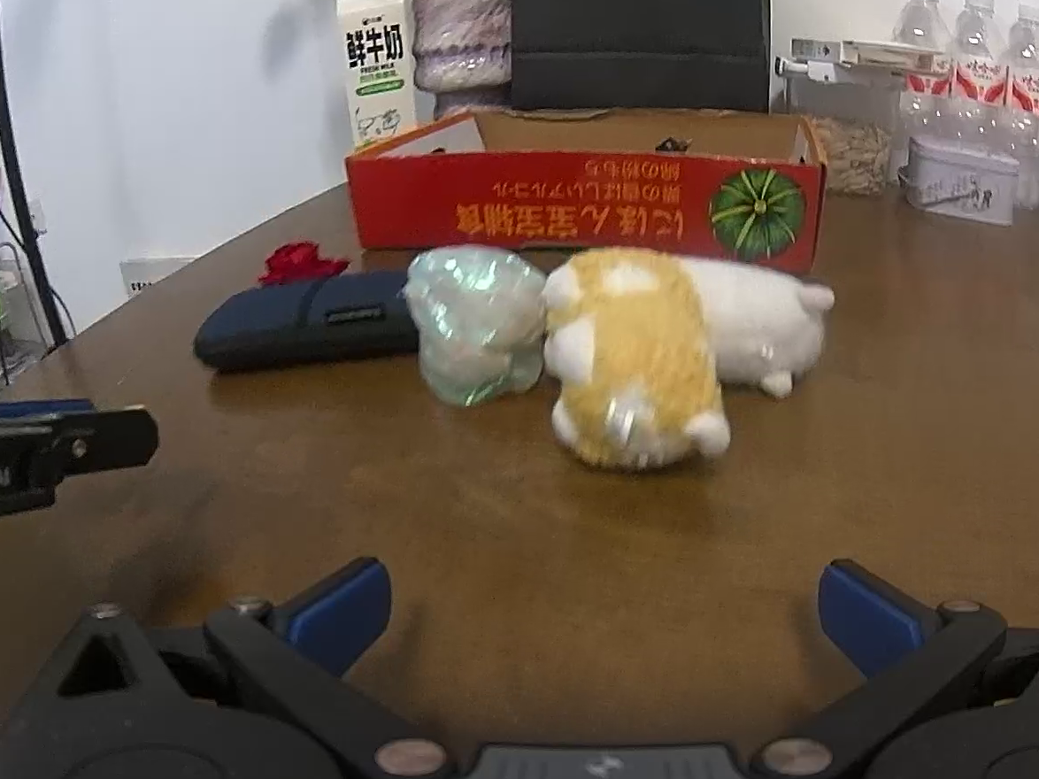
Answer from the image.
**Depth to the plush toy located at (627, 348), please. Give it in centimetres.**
roughly 20.6 cm

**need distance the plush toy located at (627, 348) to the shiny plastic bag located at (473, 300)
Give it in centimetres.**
roughly 7.9 cm

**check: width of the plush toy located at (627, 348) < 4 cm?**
no

